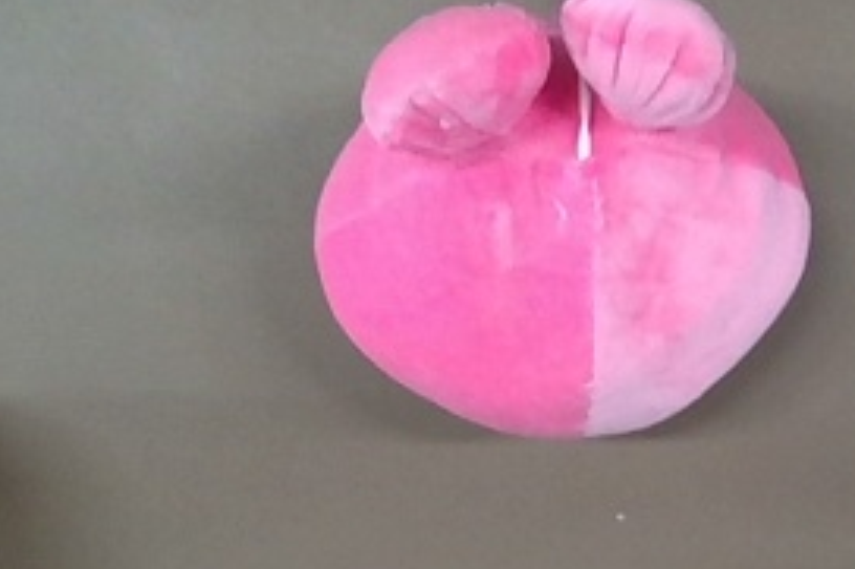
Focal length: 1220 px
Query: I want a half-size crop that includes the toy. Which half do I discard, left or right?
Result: left
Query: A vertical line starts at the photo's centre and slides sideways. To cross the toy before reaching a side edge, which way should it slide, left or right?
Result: right
